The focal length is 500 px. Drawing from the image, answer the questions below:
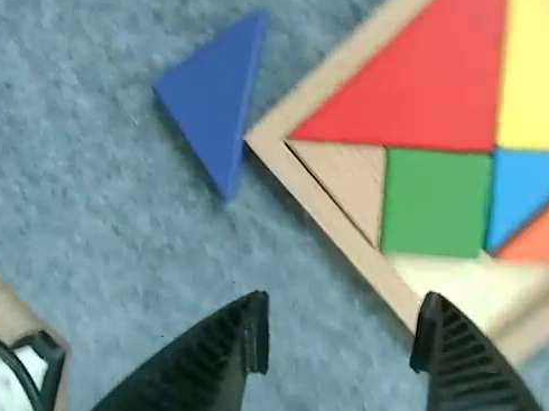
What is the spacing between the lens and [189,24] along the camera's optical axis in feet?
0.593

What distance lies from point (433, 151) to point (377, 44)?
40 millimetres

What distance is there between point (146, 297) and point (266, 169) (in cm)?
6.7

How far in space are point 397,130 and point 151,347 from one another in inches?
4.80

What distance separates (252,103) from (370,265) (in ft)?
0.234

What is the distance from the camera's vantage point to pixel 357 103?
169mm

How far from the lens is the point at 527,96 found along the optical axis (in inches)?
6.41

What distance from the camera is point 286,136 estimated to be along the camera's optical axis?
172mm

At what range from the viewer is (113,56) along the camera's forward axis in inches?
7.26

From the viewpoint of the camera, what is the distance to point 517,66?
162mm

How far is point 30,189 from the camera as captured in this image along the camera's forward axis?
0.634 feet

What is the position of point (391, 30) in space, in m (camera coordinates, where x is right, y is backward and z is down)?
(0.038, -0.165, -0.057)

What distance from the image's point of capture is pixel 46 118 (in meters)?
0.190

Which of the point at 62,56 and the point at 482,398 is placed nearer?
the point at 482,398

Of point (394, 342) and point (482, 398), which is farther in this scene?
point (394, 342)

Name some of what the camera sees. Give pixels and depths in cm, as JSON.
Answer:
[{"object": "red triangle", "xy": [435, 76], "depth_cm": 16.5}, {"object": "square wooden tray", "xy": [320, 206], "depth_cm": 17.6}, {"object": "dark blue triangle", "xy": [215, 94], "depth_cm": 17.3}, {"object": "light blue triangle", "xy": [529, 184], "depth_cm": 16.6}, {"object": "green square", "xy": [435, 199], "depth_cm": 17.0}]

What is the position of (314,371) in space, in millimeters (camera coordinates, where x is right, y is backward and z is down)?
(15, -192, 63)
